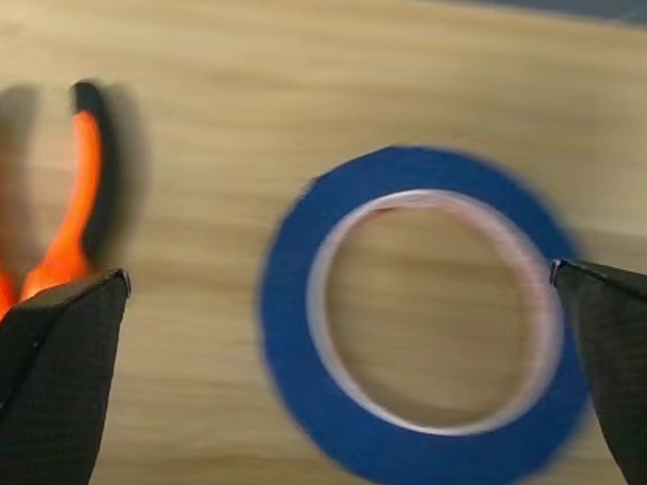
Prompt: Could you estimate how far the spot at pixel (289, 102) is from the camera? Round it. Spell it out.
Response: nine inches

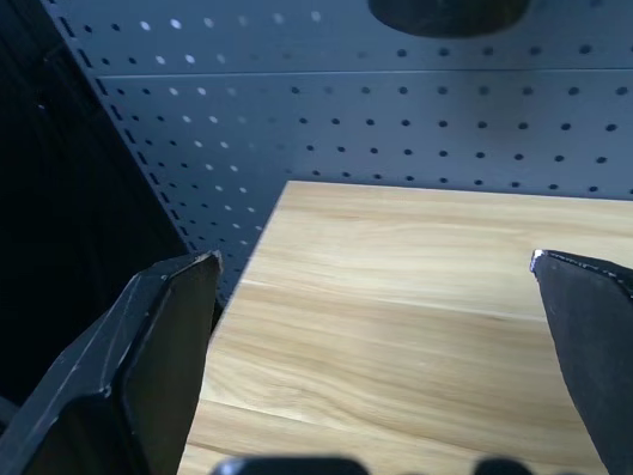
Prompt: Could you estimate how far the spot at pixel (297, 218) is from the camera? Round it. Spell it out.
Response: fifteen inches

